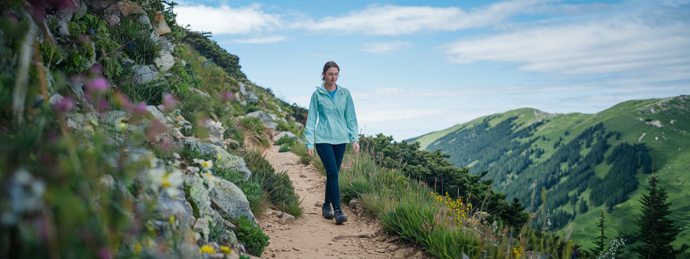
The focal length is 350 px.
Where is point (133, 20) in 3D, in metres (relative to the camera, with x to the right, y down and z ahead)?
(-4.77, -2.47, 7.87)

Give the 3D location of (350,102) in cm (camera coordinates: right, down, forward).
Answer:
(9, -45, 581)

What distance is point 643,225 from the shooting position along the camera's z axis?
29.3 meters

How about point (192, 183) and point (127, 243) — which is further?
point (192, 183)

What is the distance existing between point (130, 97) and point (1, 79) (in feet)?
12.0

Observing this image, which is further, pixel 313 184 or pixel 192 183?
pixel 313 184

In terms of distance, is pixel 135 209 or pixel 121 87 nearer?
pixel 135 209

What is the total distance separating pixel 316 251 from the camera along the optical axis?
15.8 feet

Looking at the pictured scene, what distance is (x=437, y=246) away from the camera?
4.19 meters

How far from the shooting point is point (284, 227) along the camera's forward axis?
5590 mm

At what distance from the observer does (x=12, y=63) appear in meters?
2.80

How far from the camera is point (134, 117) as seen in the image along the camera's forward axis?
4727 millimetres

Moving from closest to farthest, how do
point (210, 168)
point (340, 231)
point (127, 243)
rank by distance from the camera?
point (127, 243)
point (210, 168)
point (340, 231)

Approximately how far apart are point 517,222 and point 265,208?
8.93 metres

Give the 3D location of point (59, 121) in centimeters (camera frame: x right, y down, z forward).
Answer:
(-231, -6, 282)

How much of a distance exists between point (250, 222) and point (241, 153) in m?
3.08

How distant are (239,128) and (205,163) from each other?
8.03m

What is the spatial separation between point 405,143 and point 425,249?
1056 centimetres

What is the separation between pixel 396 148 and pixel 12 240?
12.1 m

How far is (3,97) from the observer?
2357mm

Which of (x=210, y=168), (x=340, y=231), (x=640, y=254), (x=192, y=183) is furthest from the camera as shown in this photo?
(x=640, y=254)

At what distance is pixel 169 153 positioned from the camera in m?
4.45

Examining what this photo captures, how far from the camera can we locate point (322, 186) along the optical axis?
28.7 ft
